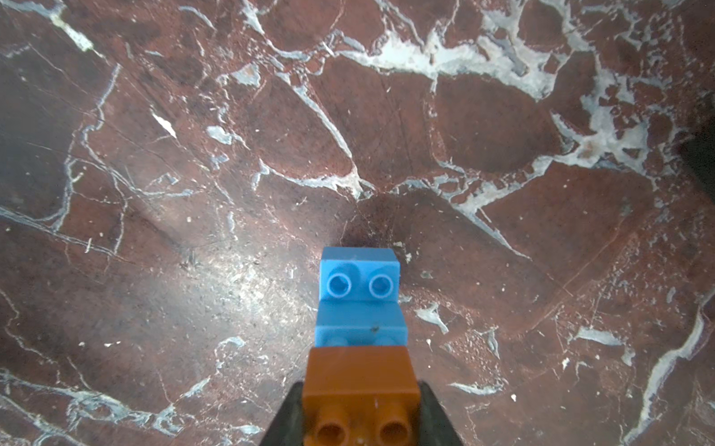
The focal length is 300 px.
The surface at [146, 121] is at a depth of 15.5 cm.
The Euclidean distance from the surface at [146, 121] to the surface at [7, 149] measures 7.3 cm.
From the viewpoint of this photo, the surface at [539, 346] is 19.8 cm away.
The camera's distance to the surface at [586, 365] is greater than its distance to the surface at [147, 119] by 4.8 cm.
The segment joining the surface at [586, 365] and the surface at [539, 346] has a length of 3.8 cm.
